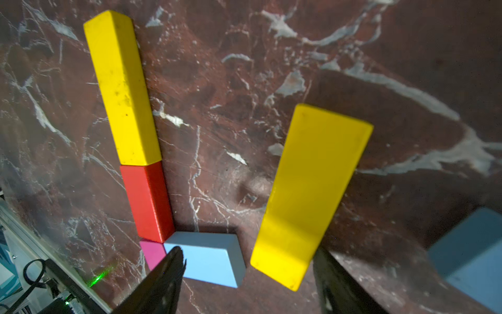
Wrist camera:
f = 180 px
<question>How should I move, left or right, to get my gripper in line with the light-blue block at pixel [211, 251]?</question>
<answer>left</answer>
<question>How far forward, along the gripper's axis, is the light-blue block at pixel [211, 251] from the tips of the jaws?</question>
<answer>16 millimeters</answer>
